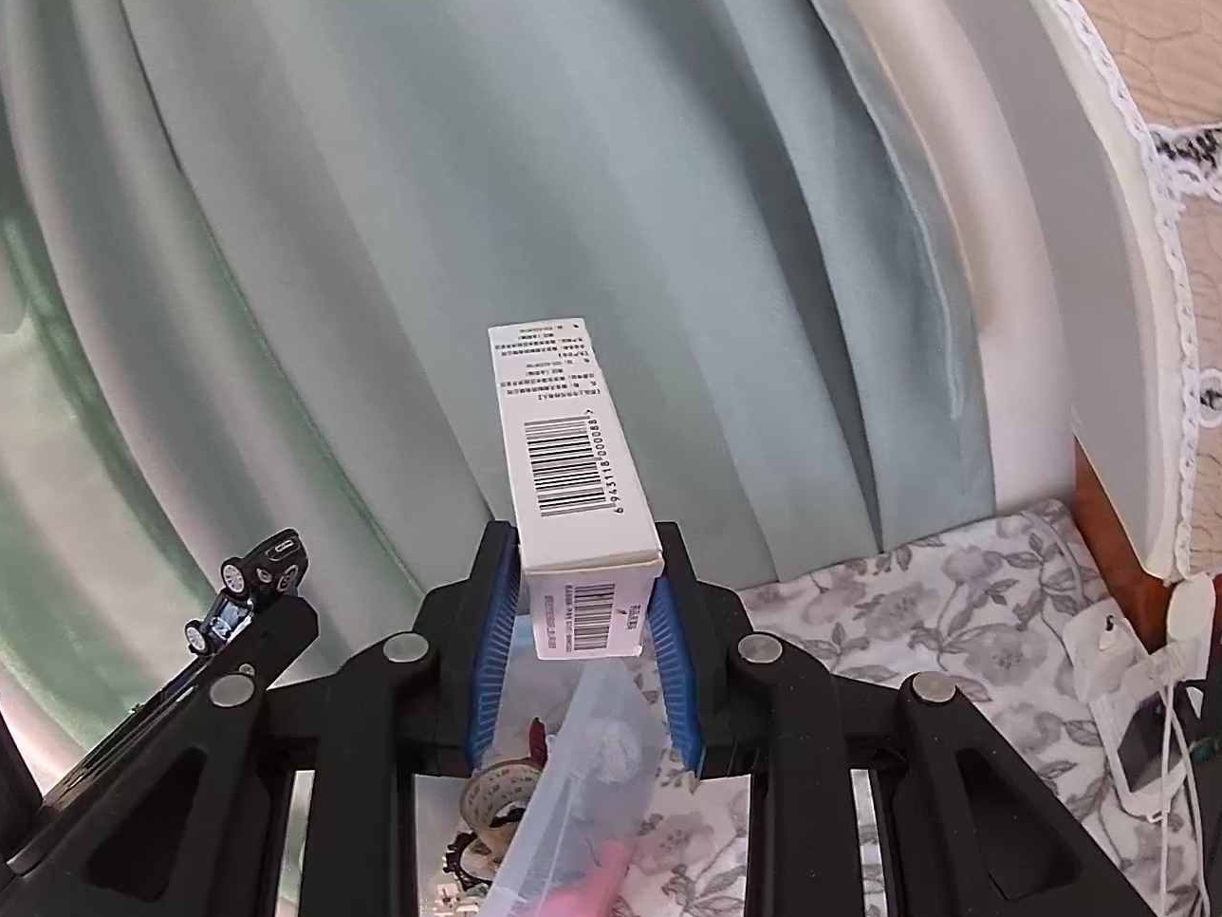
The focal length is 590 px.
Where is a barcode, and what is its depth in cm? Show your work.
Position in the image: (561, 458)
Edge pixels: (531, 473), (596, 458)
Size in pixels = sqrt((596 - 531)**2 + (473 - 458)**2) = 67 px
Actual size ~ 1.4 cm
Distance from the camera = focal length * actual size / size in pixels = 590 * 1.4 / 67 = 12.3 cm
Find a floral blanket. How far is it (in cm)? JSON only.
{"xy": [977, 603], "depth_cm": 40.2}
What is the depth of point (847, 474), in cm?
46.5
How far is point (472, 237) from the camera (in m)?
0.44
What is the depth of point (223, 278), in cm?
48.3
